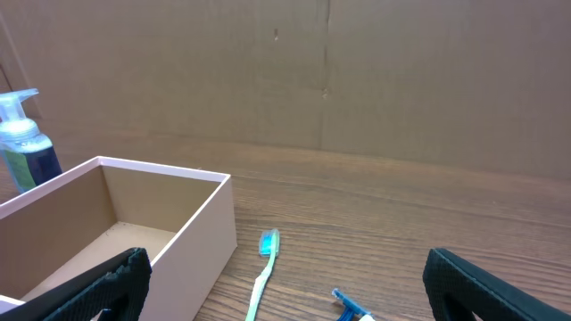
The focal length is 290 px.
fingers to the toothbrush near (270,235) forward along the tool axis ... 23.3 cm
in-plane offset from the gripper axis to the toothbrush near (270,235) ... left: 1.8 cm / down: 17.9 cm
